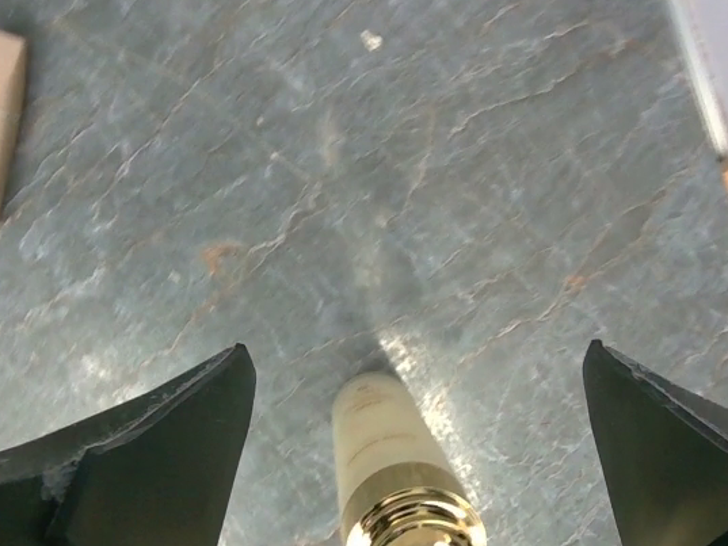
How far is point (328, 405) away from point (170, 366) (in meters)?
0.078

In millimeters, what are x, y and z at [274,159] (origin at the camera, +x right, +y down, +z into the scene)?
(-41, -53, 283)

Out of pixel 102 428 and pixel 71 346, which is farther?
pixel 71 346

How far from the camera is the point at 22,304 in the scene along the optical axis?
0.917 feet

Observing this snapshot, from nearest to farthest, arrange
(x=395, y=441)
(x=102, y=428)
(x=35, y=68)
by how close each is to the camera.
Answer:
(x=102, y=428), (x=395, y=441), (x=35, y=68)

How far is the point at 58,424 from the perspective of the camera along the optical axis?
11.25 inches

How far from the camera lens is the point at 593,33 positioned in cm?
28.9

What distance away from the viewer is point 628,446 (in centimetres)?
11.3

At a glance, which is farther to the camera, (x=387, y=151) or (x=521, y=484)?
(x=521, y=484)

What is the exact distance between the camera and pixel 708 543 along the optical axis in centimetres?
8.0

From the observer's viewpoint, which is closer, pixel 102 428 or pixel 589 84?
pixel 102 428

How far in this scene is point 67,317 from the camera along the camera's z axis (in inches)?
11.09

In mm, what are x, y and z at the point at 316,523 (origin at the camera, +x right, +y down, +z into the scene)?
(-24, 129, 299)

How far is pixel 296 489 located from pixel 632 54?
0.923ft

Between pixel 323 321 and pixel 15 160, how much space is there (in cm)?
15.2

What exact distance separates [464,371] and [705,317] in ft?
0.463

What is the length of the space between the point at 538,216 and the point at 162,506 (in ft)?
0.792

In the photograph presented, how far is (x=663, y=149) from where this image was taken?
298 millimetres

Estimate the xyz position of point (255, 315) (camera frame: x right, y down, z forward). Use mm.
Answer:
(-51, 20, 288)

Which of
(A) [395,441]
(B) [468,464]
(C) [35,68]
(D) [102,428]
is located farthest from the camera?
(B) [468,464]

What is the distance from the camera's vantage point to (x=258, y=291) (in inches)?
11.32

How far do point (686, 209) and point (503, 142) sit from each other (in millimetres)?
109

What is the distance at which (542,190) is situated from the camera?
0.966ft
